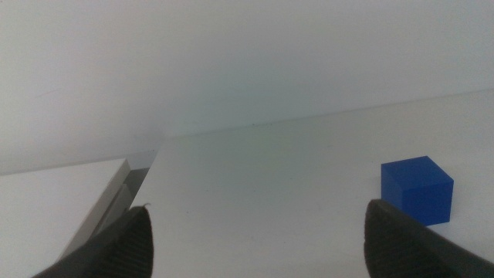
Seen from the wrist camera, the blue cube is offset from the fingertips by sixteen centimetres right.
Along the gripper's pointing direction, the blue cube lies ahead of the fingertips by nineteen centimetres.
